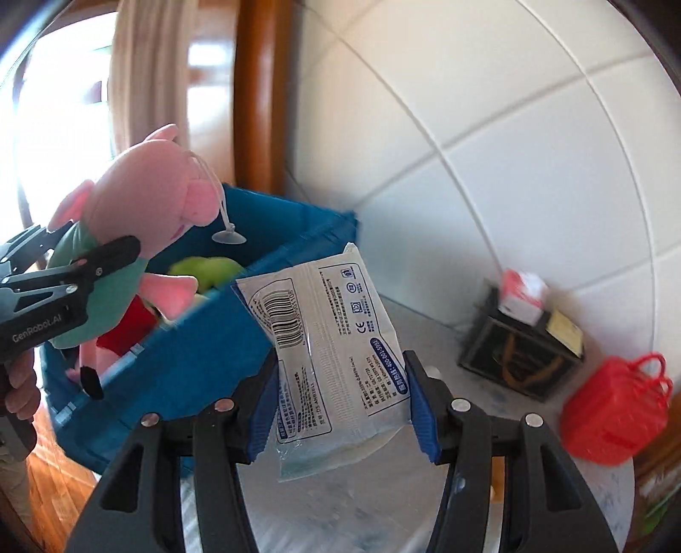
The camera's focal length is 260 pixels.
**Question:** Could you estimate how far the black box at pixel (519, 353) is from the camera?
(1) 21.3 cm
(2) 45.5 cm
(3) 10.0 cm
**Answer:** (2)

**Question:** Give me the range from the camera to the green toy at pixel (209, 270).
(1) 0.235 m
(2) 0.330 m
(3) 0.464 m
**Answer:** (3)

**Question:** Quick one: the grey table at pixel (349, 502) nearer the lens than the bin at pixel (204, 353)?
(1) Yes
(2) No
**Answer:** (2)

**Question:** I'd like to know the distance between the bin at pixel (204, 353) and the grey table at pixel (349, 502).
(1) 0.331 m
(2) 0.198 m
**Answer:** (1)

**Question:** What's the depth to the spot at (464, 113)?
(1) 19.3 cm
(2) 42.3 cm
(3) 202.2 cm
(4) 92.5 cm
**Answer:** (2)

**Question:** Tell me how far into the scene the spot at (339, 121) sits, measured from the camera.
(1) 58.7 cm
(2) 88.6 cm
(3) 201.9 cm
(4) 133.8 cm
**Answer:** (1)

